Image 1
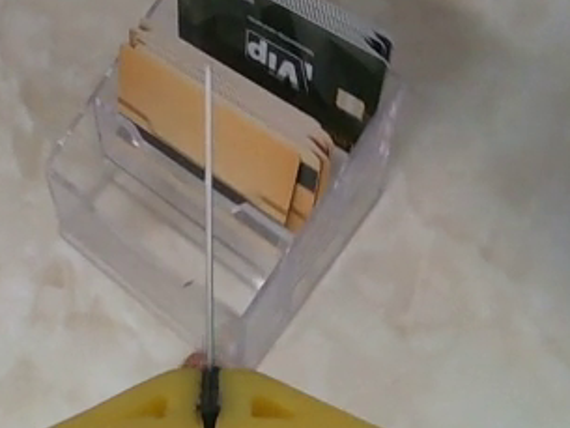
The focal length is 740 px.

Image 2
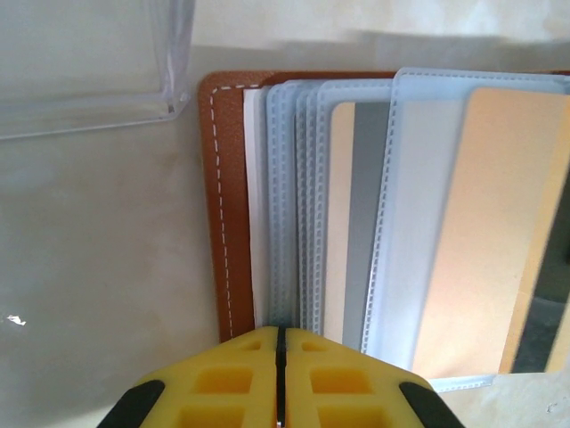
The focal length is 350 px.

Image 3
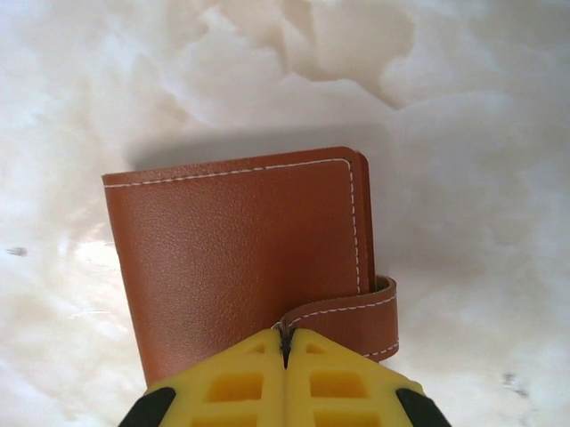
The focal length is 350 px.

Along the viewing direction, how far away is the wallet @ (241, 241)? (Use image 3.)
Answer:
It's about 9.8 cm away.
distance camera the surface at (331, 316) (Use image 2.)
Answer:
8.8 cm from the camera.
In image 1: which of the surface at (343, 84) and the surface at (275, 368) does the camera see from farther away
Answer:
I think the surface at (275, 368).
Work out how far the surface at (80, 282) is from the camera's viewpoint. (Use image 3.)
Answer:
Close to 12.0 cm.
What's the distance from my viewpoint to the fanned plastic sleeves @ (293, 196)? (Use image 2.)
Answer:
Close to 7.8 cm.
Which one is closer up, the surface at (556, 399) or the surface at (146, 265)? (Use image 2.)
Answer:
The surface at (146, 265) sits closer.
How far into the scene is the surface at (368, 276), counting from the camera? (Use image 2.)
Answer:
Its depth is about 8.7 cm.
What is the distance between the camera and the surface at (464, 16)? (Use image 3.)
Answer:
The surface at (464, 16) sits about 9.9 cm away.
